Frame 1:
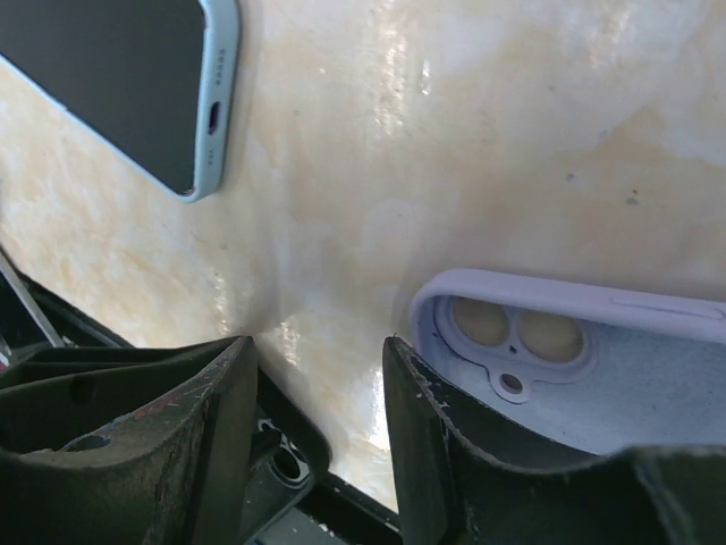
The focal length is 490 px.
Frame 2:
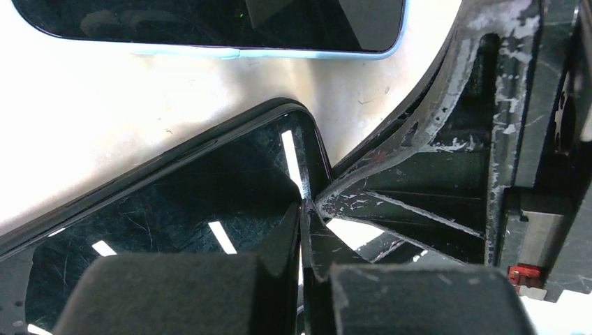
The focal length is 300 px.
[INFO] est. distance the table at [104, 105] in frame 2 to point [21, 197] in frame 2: 0.046 metres
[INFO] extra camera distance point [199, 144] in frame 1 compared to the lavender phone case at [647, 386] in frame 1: 0.041 metres
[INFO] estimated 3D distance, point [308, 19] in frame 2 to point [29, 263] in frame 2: 0.141 metres
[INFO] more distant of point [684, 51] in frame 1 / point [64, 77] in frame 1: point [64, 77] in frame 1
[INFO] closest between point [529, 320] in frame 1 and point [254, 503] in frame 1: point [529, 320] in frame 1
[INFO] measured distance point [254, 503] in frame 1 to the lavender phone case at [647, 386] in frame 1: 0.202 metres
